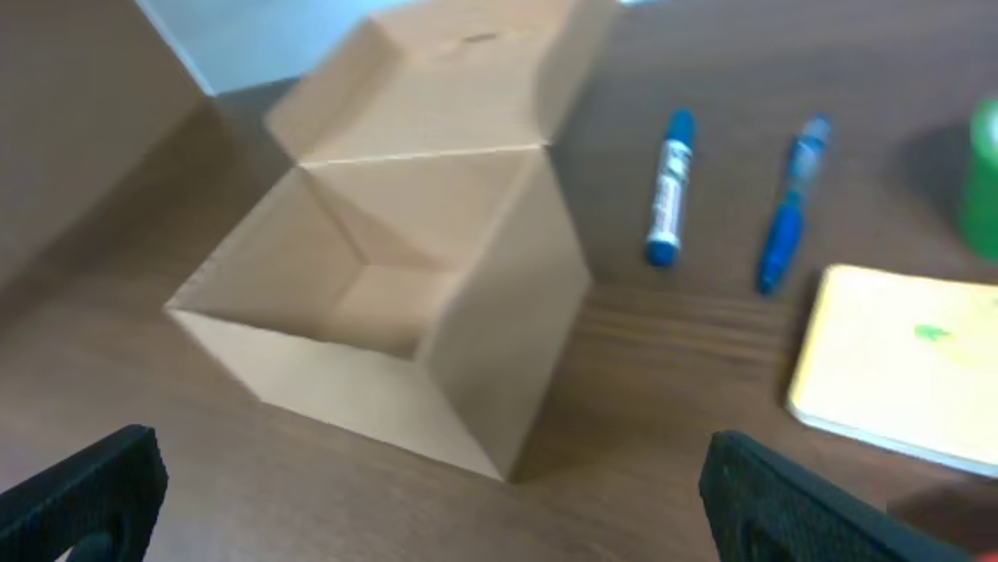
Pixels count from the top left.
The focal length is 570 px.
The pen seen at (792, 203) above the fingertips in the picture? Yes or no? Yes.
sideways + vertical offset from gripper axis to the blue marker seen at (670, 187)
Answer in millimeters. The alignment correction needed for the blue marker seen at (670, 187) in the gripper's own frame is 144 mm right and 40 mm down.
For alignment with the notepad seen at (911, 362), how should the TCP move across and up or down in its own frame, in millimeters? The sideways and vertical offset from the gripper's axis to the notepad seen at (911, 362) is 190 mm right and 64 mm down.
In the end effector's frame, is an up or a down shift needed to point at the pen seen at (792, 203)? To aim directly at the pen seen at (792, 203), the end effector must shift, in its own frame, down.
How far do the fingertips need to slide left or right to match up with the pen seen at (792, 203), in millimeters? About 193 mm right.
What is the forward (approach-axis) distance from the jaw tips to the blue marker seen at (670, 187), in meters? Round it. The blue marker seen at (670, 187) is 0.26 m ahead.
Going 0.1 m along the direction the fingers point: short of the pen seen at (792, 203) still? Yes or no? yes
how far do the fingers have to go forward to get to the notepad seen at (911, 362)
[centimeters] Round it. The notepad seen at (911, 362) is 11 cm ahead.
